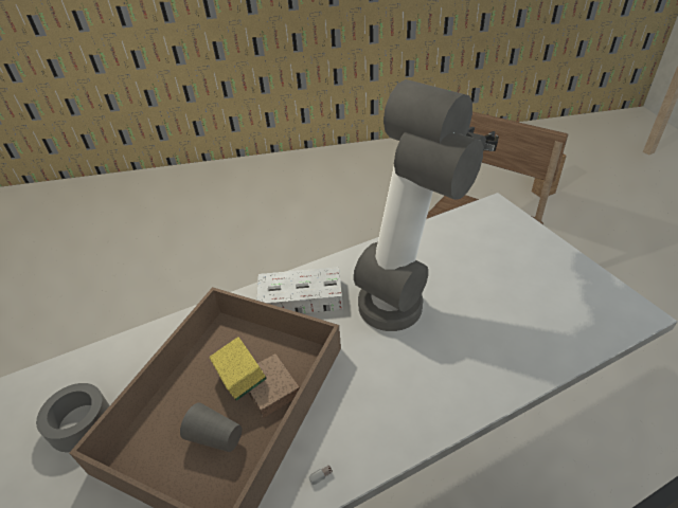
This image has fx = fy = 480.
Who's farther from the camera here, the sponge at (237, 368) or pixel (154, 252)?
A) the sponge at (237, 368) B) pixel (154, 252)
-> B
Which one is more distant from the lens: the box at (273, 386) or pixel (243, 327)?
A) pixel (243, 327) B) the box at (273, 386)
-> A
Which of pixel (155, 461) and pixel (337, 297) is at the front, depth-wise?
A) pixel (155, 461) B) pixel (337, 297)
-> A
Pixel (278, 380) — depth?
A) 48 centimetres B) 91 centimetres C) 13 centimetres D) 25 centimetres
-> B
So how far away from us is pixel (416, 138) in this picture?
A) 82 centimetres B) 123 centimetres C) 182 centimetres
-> A
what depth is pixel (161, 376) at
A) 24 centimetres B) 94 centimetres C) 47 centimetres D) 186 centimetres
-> B
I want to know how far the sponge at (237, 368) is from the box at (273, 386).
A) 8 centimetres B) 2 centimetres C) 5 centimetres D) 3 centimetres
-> A
